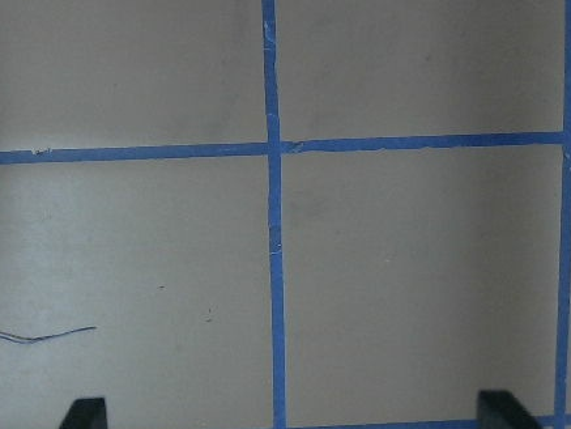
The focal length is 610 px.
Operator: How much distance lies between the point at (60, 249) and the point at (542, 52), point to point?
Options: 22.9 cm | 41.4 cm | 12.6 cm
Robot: 41.4 cm
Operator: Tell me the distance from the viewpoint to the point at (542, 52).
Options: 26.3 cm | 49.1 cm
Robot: 49.1 cm
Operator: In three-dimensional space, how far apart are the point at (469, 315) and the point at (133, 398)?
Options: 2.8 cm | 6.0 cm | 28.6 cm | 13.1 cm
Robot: 28.6 cm
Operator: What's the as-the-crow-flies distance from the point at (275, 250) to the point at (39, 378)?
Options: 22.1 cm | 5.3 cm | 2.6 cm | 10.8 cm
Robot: 22.1 cm
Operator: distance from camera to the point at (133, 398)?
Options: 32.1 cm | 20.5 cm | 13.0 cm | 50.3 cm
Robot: 50.3 cm
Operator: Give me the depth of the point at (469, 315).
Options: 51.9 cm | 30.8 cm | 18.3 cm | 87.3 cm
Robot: 51.9 cm
